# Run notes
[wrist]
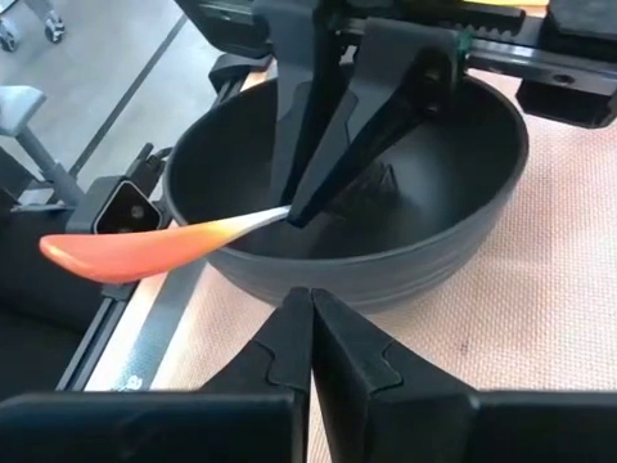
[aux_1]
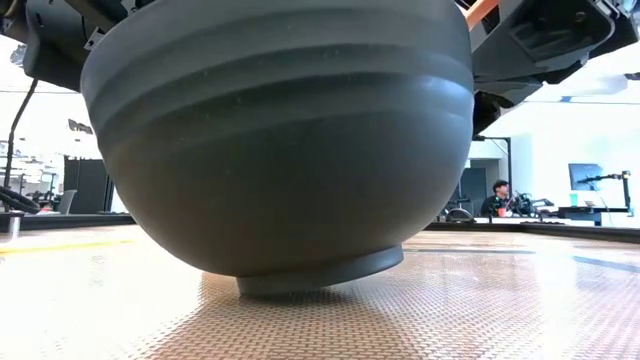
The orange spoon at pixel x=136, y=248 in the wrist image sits 0.095 m from the camera.
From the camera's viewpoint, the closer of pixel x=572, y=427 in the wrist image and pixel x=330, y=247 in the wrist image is pixel x=572, y=427 in the wrist image.
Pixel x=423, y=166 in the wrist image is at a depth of 0.221 m.
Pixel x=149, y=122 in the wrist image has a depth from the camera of 1.730 m.
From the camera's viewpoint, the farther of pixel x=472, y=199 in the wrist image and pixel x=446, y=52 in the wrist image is pixel x=472, y=199 in the wrist image.
